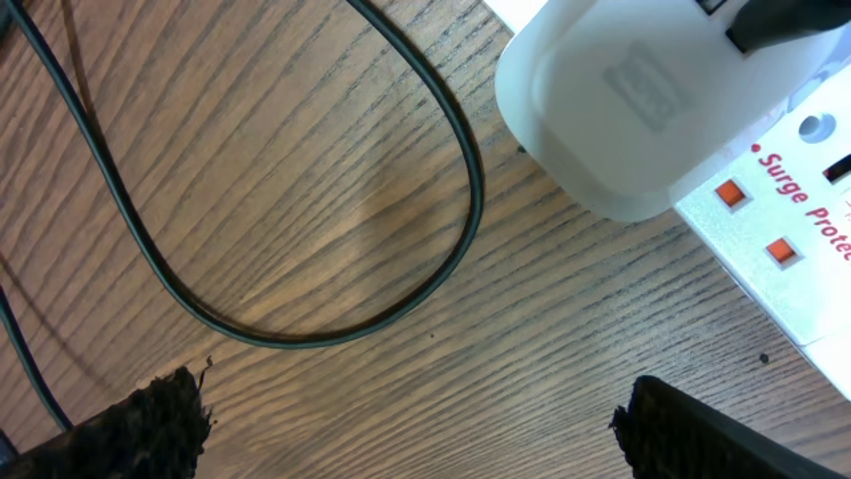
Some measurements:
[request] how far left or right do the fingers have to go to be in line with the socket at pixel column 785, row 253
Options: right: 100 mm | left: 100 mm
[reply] right: 100 mm
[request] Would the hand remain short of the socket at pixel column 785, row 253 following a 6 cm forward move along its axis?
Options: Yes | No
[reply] No
